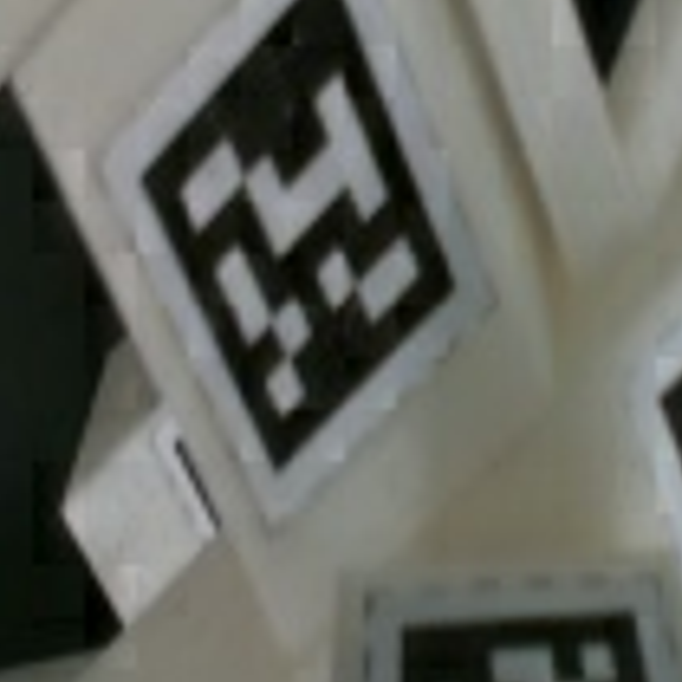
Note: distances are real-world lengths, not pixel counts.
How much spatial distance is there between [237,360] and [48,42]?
0.076 ft

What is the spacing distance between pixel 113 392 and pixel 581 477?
0.118 m

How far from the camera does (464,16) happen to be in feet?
0.318

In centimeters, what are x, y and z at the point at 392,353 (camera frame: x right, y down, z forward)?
(0.5, 0.1, 9.8)

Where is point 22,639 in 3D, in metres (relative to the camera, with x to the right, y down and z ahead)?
(-0.066, 0.035, 0.227)

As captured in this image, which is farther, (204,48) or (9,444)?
(9,444)

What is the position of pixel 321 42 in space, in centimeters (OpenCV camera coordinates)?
(-0.2, -1.5, 9.2)

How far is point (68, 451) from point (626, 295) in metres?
0.143

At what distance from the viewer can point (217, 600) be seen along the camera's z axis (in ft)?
0.394

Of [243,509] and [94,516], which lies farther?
[94,516]

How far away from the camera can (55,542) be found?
0.722ft

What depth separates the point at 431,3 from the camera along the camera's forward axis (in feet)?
0.307

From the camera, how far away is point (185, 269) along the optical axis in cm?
9.8

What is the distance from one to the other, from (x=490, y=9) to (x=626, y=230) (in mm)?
19

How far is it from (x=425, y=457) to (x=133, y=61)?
0.113ft

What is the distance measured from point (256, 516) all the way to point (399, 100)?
0.028 metres

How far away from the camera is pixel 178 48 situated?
9.4 cm

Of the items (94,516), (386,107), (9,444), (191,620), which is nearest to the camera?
(386,107)

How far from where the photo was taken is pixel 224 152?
0.095 meters

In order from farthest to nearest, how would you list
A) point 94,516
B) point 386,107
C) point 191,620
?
point 94,516 > point 191,620 > point 386,107

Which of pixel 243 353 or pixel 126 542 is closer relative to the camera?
pixel 243 353

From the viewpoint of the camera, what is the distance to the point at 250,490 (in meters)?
0.103

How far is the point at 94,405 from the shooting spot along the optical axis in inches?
7.87
